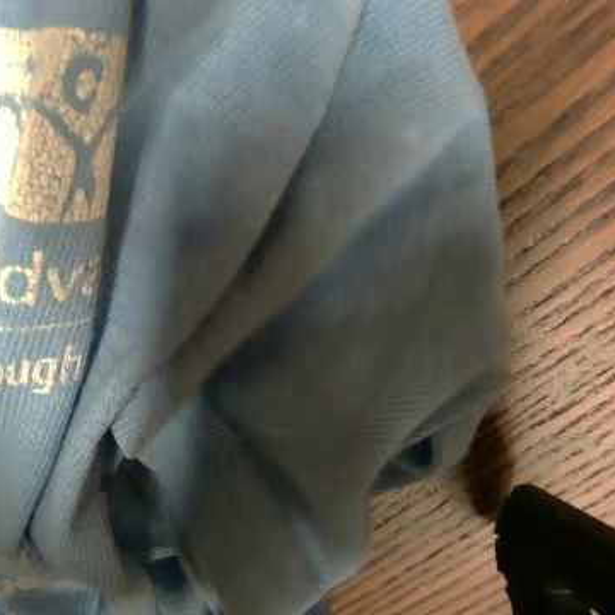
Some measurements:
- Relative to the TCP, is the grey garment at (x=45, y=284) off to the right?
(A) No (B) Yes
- A
